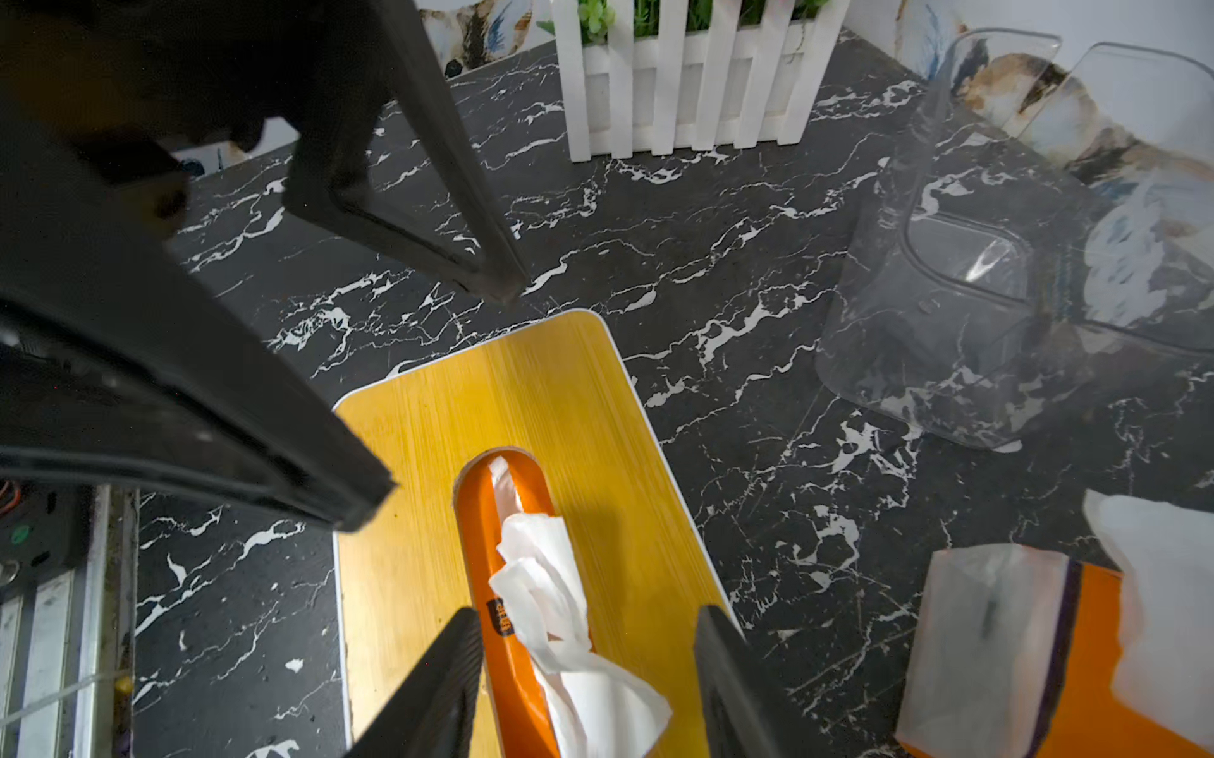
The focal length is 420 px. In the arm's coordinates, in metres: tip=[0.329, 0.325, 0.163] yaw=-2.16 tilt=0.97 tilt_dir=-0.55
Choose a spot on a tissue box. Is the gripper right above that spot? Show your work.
Tissue box: pixel (1018, 651)
Where the gripper would land: (608, 633)
Offset right in the picture ≈ 0.150 m
Offset up in the picture ≈ -0.005 m
Picture right, in the arm's axes = (cos(yaw), sin(yaw)) = (cos(-2.16), sin(-2.16)) = (-0.556, -0.831)
Picture up, in the arm's axes = (-sin(yaw), cos(yaw)) = (0.831, -0.556)
Move = offset right · picture right + offset up · picture up = 0.150 · (-0.556, -0.831) + (-0.005) · (0.831, -0.556) = (-0.088, -0.122) m
Target = tip + move = (0.329, 0.325) + (-0.088, -0.122) = (0.241, 0.203) m
Length of the move = √((-0.088)² + (-0.122)²) = 0.150 m
Lined up (within 0.02 m)? 0.150 ≥ 0.02, so no
